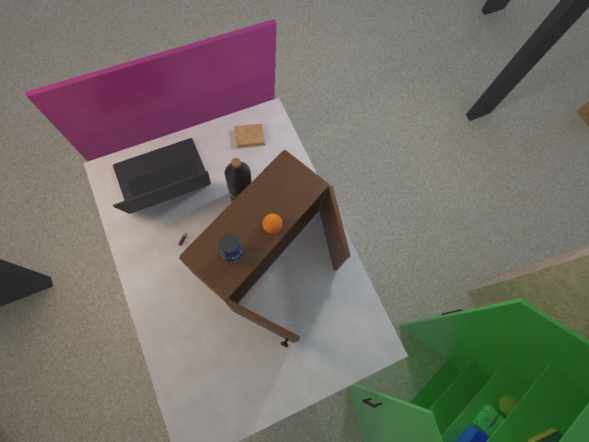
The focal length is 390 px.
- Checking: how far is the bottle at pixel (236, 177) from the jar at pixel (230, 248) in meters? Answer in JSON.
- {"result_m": 0.29}
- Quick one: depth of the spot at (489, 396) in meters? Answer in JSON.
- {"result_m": 1.48}
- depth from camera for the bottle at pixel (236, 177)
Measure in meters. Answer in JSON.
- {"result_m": 1.28}
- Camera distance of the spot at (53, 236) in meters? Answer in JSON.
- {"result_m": 2.08}
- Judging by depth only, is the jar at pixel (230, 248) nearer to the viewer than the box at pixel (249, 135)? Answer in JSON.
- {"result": true}
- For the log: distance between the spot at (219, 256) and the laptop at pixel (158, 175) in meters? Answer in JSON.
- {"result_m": 0.53}
